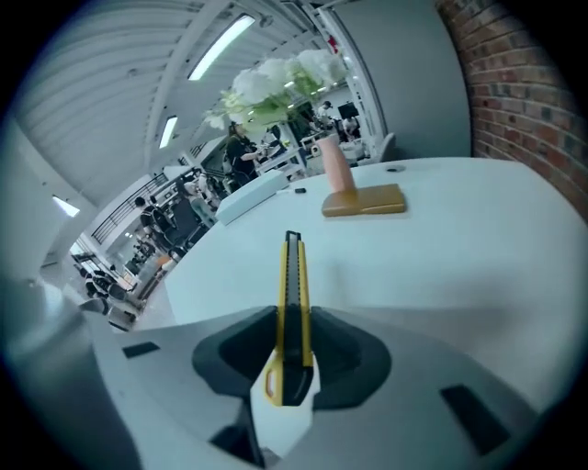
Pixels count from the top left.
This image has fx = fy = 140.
Q: how about the point at [393, 310], is it farther than 20 cm from the camera
Answer in JSON.
A: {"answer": false}
Q: How much distance separates the camera from the point at [222, 238]? I need it in cm. Answer in JSON.
A: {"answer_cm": 45}
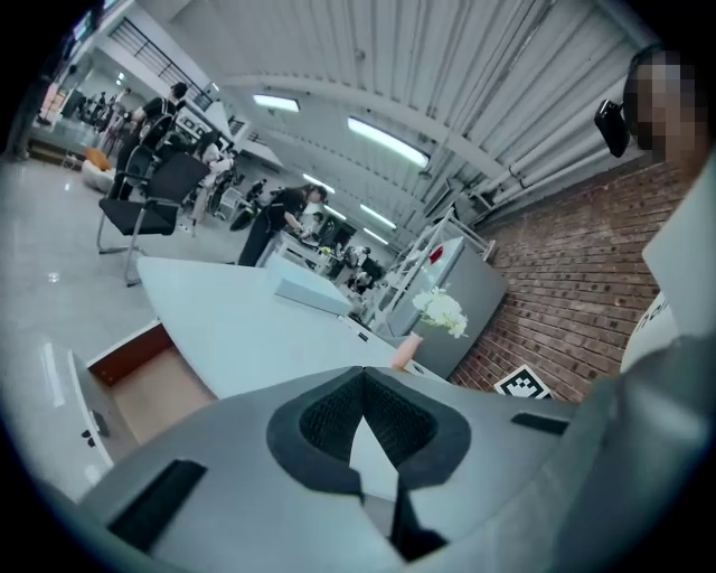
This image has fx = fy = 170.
Q: how about the point at [281, 268], is it farther than 25 cm from the camera
Answer in JSON.
A: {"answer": true}
Q: How much distance separates the camera from the point at [261, 169]? I need it in cm. Answer in JSON.
A: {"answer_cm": 450}
